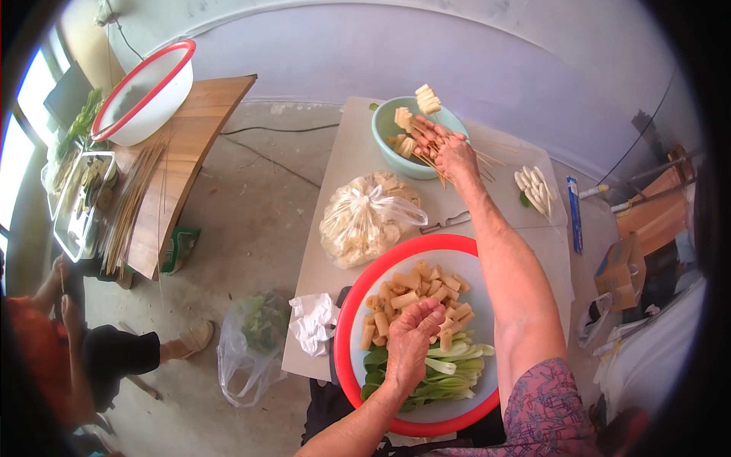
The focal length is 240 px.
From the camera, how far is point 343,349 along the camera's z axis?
12.65 inches

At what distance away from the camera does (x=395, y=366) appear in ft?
0.786

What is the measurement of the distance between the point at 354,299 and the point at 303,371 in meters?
0.229

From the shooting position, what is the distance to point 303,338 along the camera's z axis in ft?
1.382

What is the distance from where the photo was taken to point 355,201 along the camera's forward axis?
458 millimetres

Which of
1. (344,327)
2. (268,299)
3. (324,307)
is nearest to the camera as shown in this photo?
(344,327)

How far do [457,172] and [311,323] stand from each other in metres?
0.374

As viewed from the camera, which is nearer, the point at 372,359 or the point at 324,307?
the point at 372,359

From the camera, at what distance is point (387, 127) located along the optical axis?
1.901ft

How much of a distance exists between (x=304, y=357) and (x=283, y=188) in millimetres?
647

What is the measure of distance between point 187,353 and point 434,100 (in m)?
1.068

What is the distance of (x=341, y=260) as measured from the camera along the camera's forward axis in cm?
46.4

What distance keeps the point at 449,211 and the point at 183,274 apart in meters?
0.984

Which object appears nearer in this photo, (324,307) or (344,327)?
(344,327)

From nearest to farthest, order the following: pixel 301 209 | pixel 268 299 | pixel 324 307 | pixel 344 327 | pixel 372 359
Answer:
pixel 344 327
pixel 372 359
pixel 324 307
pixel 268 299
pixel 301 209

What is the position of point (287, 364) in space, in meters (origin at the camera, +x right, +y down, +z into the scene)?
(-0.143, 0.304, 0.410)

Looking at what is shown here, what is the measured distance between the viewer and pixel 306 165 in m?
0.923

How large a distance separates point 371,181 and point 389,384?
39.0 cm

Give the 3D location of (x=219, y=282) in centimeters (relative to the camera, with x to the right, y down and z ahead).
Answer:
(-49.9, 23.3, 73.7)

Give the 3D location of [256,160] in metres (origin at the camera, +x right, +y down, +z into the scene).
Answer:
(-0.427, -0.253, 0.930)

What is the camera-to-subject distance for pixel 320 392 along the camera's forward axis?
356 millimetres

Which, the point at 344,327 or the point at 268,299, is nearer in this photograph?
the point at 344,327

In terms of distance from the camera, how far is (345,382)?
294 millimetres
